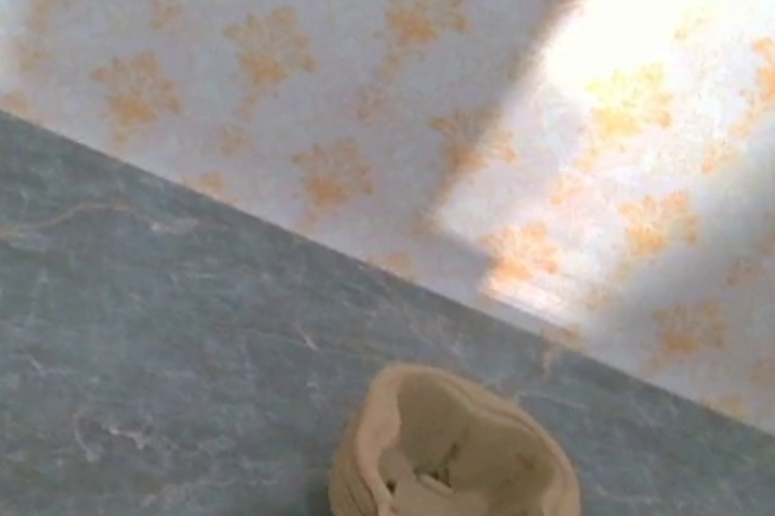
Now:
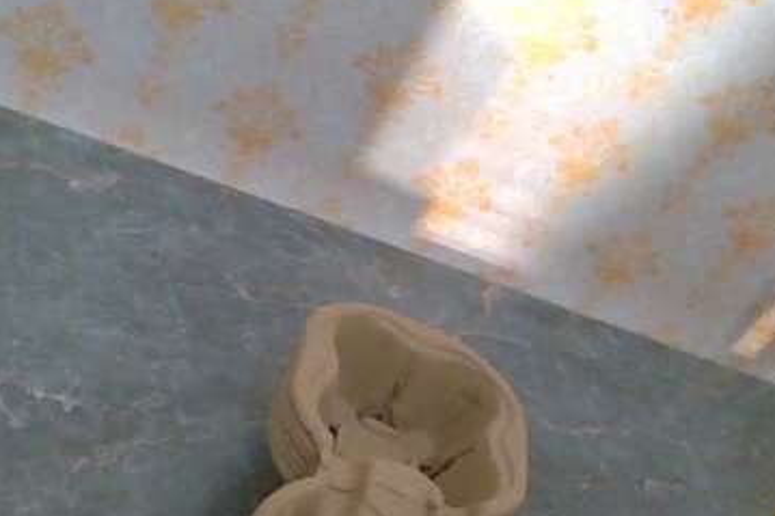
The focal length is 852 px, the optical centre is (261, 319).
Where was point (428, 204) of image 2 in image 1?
[494, 263]
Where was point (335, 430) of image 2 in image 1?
[393, 486]
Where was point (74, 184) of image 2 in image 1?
[155, 228]
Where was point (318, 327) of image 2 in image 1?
[382, 386]
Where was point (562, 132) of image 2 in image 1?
[631, 202]
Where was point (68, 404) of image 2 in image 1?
[140, 442]
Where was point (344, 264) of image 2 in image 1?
[408, 318]
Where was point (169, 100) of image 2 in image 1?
[249, 150]
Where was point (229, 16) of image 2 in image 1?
[313, 75]
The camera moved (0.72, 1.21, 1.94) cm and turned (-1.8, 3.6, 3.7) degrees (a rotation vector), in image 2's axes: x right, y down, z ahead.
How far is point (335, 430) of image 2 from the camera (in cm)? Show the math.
Same point in image 1: (393, 486)
Lens distortion: small
With the camera's turn undone = (393, 486) rotated by (1.8, -3.6, -3.7) degrees = (348, 450)
Disparity in y = 450 - 430 = 20 px
Pixels from centre = 450 - 319 = 131 px
Depth = (focal length × move down - pixels from centre × move ahead) / disparity = (852 × 1.21 - 131 × 1.94) / 20 = (1030.92 - 254.14) / 20 = 776.78 / 20 = 38.8 cm
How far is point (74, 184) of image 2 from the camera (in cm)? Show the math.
Same point in image 1: (155, 228)
Lens distortion: small
With the camera's turn undone = (155, 228) rotated by (1.8, -3.6, -3.7) degrees = (93, 209)
Disparity in y = 209 - 184 = 25 px
Pixels from centre = 209 - 319 = -110 px
Depth = (focal length × move down - pixels from centre × move ahead) / disparity = (852 × 1.21 - (-110) × 1.94) / 25 = (1030.92 - (-213.4)) / 25 = 1244.32 / 25 = 49.8 cm
